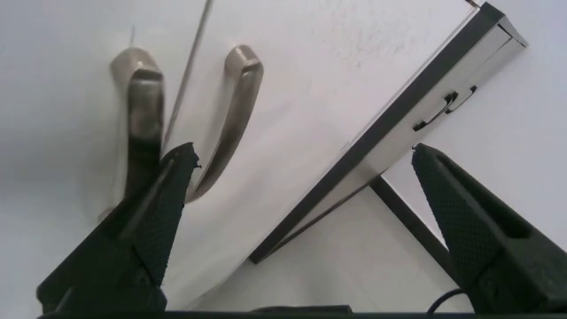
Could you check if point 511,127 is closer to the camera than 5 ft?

Yes

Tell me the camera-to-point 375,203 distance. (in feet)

4.8

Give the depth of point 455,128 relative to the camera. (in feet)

4.0

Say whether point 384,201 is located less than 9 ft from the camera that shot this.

Yes

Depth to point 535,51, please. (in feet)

3.4

